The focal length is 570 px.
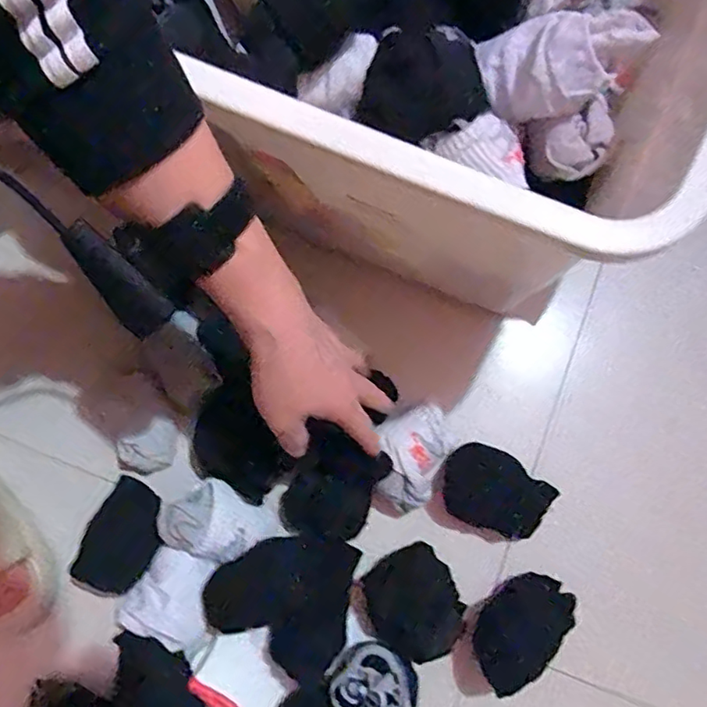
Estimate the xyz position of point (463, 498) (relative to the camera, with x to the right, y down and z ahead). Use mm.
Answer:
(101, 133, 526)

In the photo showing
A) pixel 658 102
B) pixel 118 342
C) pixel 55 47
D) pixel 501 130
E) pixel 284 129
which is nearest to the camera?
pixel 55 47

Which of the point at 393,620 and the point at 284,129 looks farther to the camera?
the point at 393,620

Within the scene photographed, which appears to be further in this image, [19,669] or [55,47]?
[19,669]

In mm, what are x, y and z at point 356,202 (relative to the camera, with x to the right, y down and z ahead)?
(2, -111, 423)

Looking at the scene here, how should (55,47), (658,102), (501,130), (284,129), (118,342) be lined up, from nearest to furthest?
(55,47), (284,129), (501,130), (658,102), (118,342)

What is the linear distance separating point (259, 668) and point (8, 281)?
440mm

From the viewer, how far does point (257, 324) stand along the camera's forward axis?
1.093 feet

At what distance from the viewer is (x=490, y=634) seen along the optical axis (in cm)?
48.6

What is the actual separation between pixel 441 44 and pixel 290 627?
0.46m

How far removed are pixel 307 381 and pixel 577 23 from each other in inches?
11.77

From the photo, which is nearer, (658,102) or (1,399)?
(658,102)

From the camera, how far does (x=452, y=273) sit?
0.50 m

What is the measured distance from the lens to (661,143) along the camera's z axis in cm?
47.0

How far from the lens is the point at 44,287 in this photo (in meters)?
0.57

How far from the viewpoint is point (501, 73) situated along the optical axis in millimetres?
426

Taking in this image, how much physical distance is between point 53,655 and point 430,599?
33.1 centimetres

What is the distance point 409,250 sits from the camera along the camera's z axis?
1.604ft

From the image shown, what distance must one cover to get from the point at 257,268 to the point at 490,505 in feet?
1.07

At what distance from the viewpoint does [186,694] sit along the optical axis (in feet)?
1.64

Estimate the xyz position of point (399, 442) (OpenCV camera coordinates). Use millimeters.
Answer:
(39, 75, 480)

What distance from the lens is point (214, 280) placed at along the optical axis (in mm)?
320

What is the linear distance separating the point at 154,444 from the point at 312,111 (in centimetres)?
34.5
